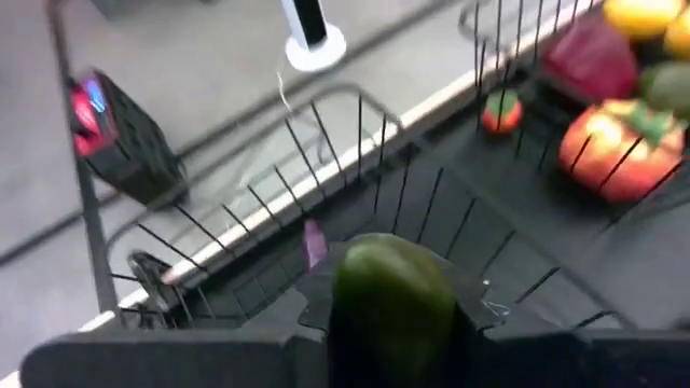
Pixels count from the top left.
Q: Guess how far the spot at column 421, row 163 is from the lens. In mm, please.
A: about 362 millimetres
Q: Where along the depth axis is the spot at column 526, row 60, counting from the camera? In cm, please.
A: about 37.5 centimetres
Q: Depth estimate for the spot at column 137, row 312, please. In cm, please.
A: about 30.8 centimetres
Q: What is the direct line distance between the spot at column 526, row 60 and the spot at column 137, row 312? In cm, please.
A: about 46.0 centimetres
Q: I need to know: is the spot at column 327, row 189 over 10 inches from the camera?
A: yes
